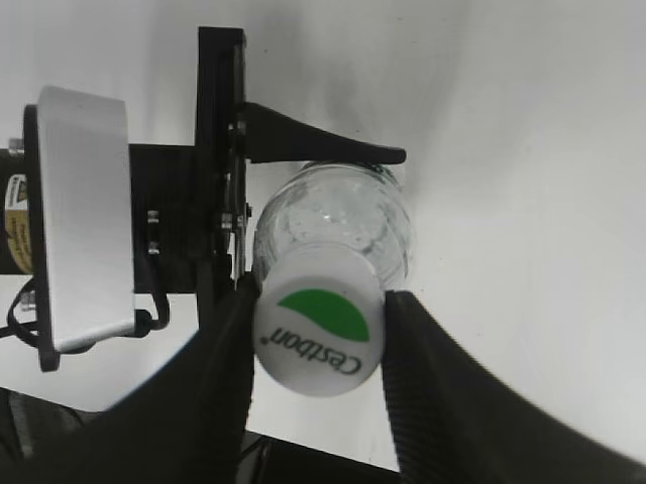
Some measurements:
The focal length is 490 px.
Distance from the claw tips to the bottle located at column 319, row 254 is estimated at 0.7 inches.
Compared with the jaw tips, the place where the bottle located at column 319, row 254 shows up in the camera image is higher.
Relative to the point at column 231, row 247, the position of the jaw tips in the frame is lower.
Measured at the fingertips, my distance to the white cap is 0.3 inches.
